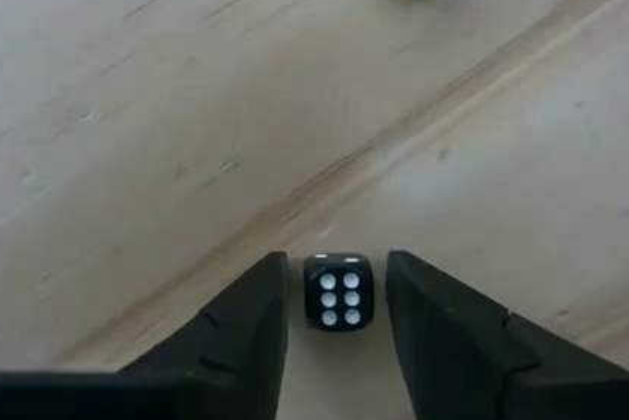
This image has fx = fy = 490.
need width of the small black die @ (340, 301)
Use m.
0.013 metres
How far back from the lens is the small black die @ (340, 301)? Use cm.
9.7 centimetres
